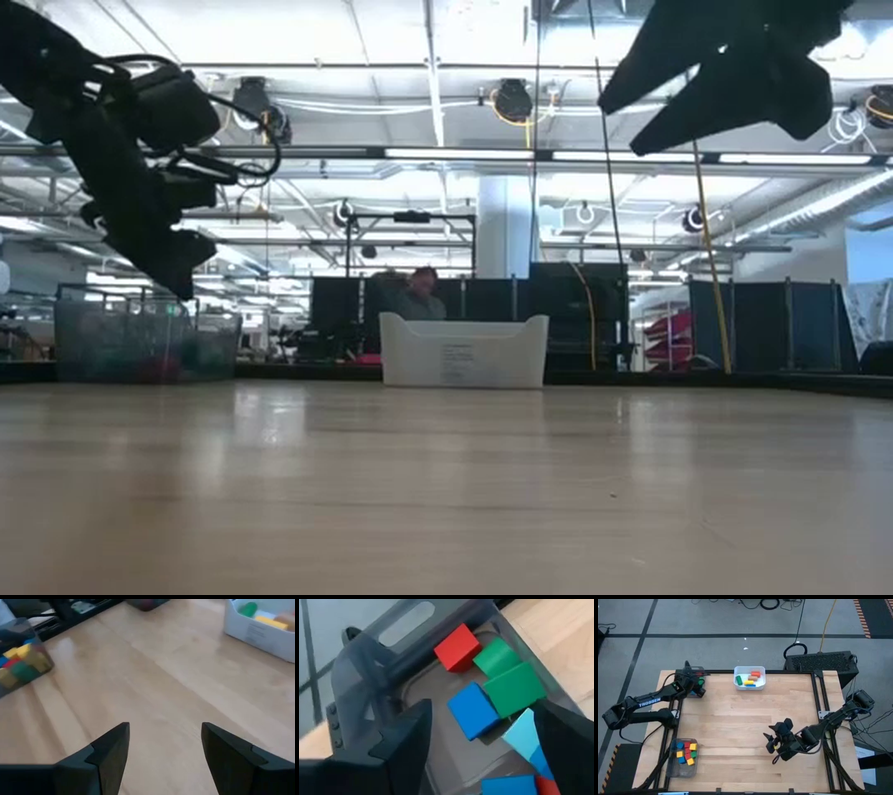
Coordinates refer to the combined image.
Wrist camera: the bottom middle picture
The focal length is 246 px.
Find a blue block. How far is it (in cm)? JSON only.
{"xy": [474, 710], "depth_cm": 19.2}
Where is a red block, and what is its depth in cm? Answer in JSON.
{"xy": [458, 646], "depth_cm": 22.4}
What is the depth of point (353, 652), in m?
0.203
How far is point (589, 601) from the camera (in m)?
0.210
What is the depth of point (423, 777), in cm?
21.0
